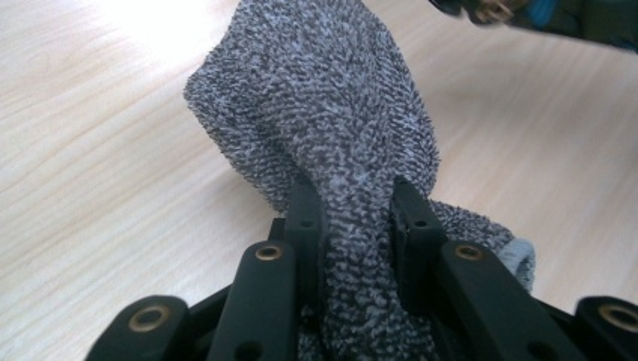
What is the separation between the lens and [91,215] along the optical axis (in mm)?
158

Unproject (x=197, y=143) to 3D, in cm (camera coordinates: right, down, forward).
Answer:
(-6.8, -2.1, 18.2)

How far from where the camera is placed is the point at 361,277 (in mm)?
75

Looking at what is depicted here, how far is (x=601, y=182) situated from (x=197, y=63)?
268 mm

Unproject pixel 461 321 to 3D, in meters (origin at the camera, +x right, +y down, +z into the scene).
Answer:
(0.026, 0.026, 0.060)

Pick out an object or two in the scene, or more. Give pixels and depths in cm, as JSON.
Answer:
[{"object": "cloth", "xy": [331, 119], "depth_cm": 9.1}]

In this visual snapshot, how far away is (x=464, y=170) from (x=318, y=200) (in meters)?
0.14

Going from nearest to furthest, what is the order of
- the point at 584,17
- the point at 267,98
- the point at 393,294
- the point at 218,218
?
1. the point at 393,294
2. the point at 267,98
3. the point at 584,17
4. the point at 218,218

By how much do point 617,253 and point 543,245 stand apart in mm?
47

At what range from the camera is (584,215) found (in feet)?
0.65

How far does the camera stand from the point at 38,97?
17.9cm

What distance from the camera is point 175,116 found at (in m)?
0.19

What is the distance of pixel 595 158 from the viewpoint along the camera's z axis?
0.22 metres

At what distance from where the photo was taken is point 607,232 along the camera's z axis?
0.637 ft

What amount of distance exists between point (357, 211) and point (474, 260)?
29 millimetres

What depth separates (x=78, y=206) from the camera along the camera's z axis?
159mm

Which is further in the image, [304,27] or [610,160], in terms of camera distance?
[610,160]

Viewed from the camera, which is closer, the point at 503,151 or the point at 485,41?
the point at 503,151
